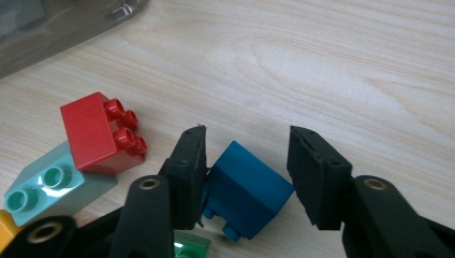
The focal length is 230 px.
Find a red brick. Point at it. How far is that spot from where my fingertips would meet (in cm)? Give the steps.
Where the fingertips would meet: pixel (245, 142), depth ≈ 11.2 cm
Red brick: pixel (100, 134), depth ≈ 10.2 cm
Forward = object depth - fingertip depth = 10.2 - 11.2 = -1.0 cm
Right of the fingertips ≈ -6.4 cm
Down from the fingertips ≈ -0.4 cm
Straight-line distance = √(forward² + right² + down²) = √((-1.0)² + (-6.4)² + (-0.4)²) = 6.5 cm
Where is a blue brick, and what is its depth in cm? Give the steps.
Position in the image: (249, 188)
Edges: (209, 171), (271, 220)
Span in the image = √((271 - 209)² + (220 - 171)²) = 79 px
True span ≈ 2.9 cm
Depth = focal length · true span / span in the image = 230 · 2.9 / 79 = 8.4 cm
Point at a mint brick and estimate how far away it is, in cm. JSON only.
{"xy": [48, 185], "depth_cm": 9.5}
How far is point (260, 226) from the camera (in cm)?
8.8
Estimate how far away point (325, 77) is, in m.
0.138
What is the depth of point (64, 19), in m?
0.153
